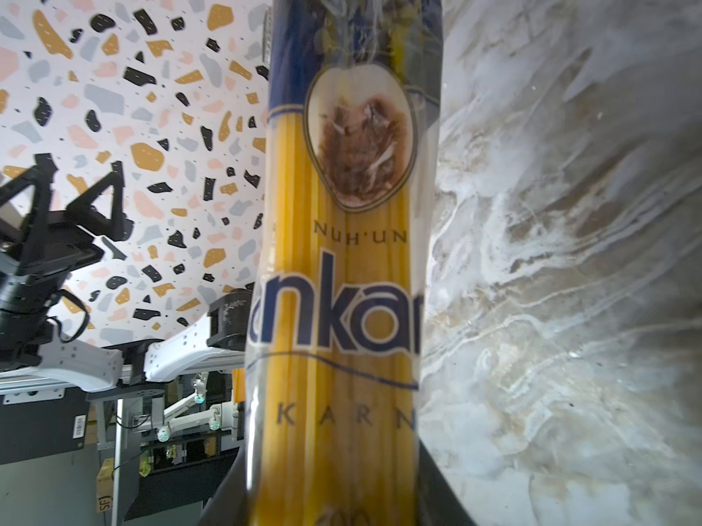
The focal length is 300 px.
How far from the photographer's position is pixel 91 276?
641 millimetres

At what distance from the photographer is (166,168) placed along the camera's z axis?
2.121ft

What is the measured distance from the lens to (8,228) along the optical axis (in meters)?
0.244

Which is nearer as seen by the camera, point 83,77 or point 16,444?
point 83,77

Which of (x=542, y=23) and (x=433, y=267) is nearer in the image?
(x=542, y=23)

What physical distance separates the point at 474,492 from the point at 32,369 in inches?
21.37

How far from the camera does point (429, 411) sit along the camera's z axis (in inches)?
9.22

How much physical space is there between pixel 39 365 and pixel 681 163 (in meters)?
0.626

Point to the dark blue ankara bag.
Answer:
(343, 272)

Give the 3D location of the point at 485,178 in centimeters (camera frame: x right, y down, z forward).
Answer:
(8.5, -5.1, 19.3)

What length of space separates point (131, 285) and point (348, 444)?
2.656 feet

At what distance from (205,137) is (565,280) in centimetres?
73.0

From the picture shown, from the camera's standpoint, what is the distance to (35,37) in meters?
0.511

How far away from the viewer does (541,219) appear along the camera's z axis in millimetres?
162

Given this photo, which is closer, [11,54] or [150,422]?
[11,54]

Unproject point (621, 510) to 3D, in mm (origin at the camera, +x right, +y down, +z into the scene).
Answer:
(111, 95, 130)

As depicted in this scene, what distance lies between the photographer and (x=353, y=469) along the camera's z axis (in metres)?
0.063

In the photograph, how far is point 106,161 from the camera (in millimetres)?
601
